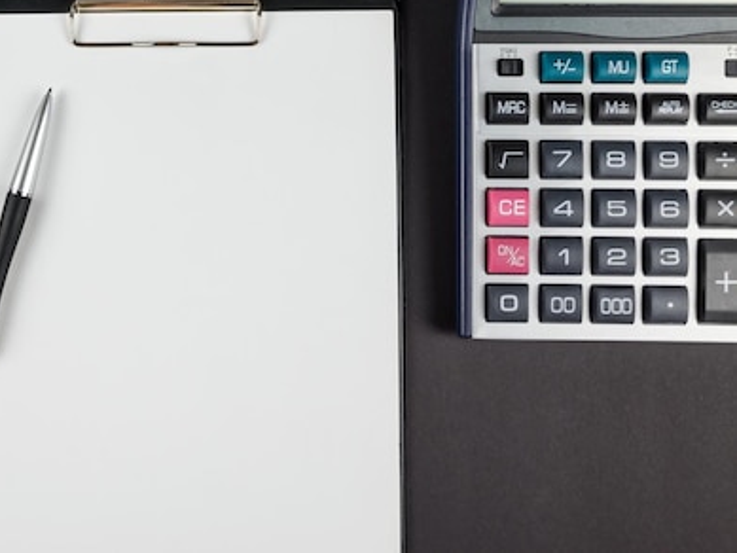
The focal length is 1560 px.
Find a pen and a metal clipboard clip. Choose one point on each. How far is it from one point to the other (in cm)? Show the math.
Pen: pixel (6, 239), depth ≈ 77.0 cm
Metal clipboard clip: pixel (167, 21), depth ≈ 78.8 cm
Gap across the image ≈ 13.5 cm
Depth gap = 78.8 - 77.0 = 1.8 cm
Total distance = sqrt(gap across the image^2 + depth gap^2) = sqrt(13.5^2 + 1.8^2) = 13.6 cm
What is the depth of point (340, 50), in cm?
78.2
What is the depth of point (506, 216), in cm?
75.2
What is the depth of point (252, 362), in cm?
77.1
